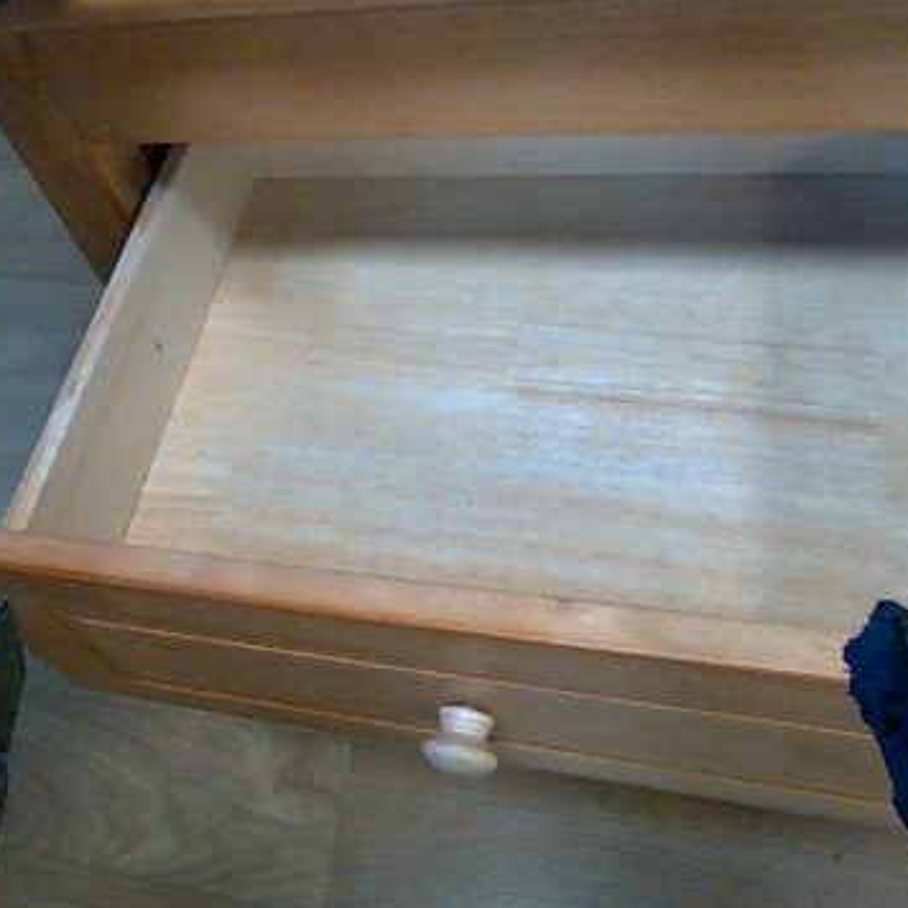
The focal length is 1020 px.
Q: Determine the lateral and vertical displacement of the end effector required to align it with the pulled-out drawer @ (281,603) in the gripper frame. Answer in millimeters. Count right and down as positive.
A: (-24, 132)
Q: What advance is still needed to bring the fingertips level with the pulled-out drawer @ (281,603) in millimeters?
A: 153
